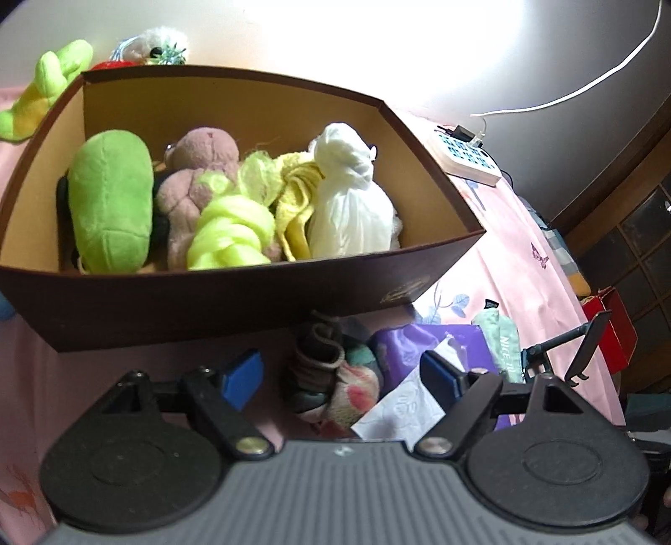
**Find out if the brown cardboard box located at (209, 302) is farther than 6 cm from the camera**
Yes

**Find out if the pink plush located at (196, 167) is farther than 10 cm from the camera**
Yes

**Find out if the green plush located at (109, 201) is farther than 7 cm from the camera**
Yes

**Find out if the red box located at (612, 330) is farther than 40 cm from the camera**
Yes

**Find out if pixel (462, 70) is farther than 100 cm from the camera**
No

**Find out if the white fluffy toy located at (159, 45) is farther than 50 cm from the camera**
No

